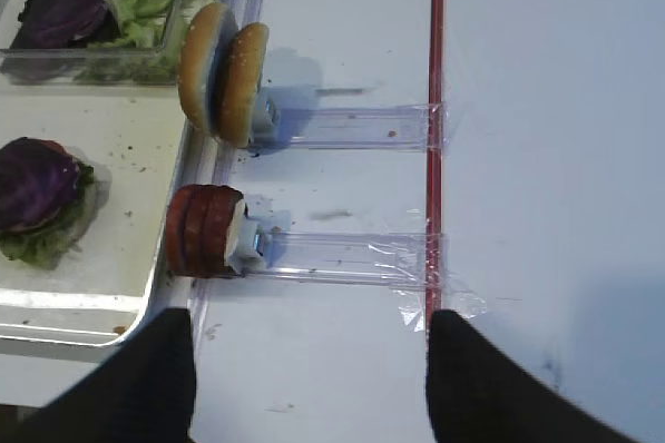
Where is the red strip left-right relative to the gripper fingers, and how far? Tell me briefly.
Answer: Estimate: 0.084 metres right.
Robot self-check: advance 0.11 metres in gripper direction; still short of the red strip? Reply YES or NO.
Answer: YES
